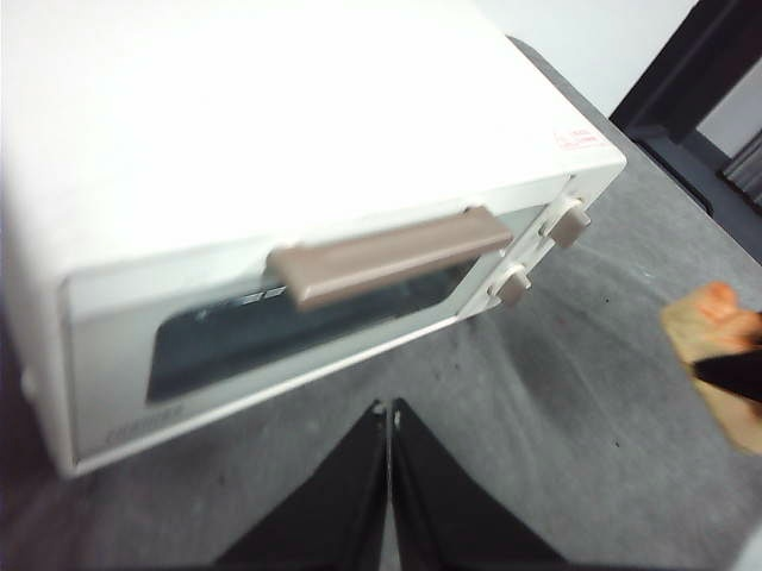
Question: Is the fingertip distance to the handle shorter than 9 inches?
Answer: Yes

